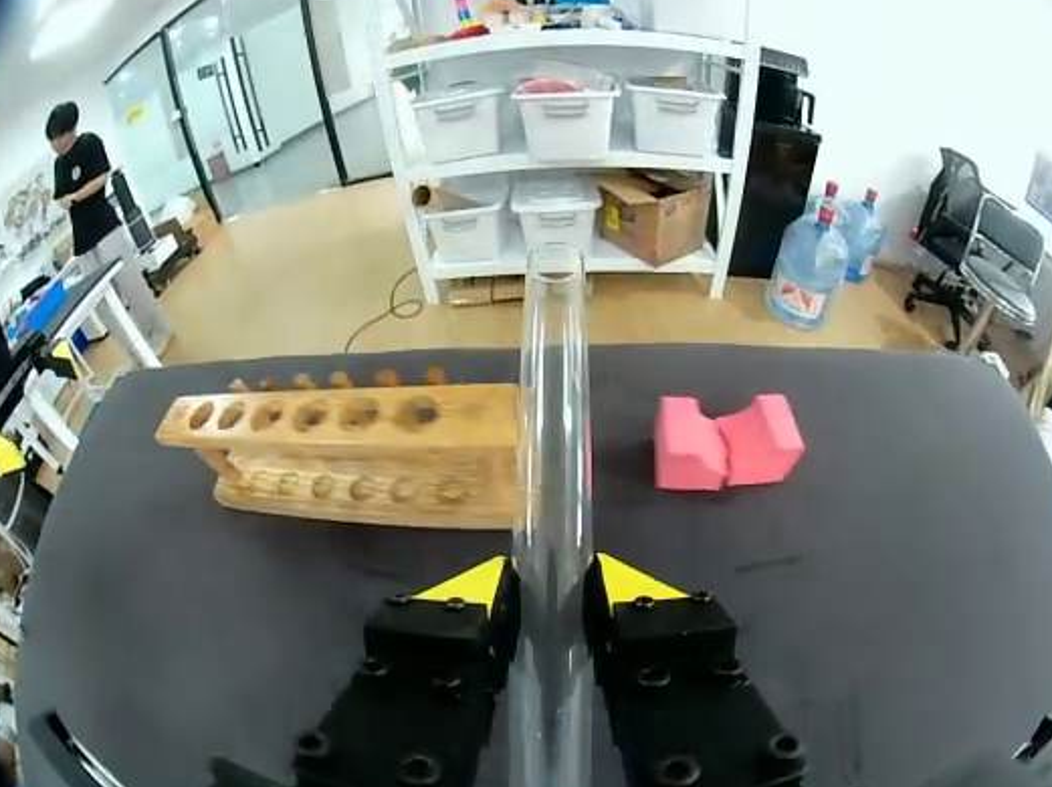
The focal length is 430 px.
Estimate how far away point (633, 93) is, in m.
1.001
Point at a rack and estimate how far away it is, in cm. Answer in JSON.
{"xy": [713, 61], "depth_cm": 121.1}
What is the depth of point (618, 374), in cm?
31.6
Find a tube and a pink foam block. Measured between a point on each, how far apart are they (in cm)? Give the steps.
Tube: pixel (552, 683), depth ≈ 9.2 cm
Pink foam block: pixel (762, 438), depth ≈ 23.2 cm
Difference across the image ≈ 13.0 cm
Depth difference = 23.2 − 9.2 = 14.0 cm
Distance = √(difference across the image² + depth difference²) = √(13.0² + 14.0²) = 19.1 cm
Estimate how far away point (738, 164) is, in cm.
117.3
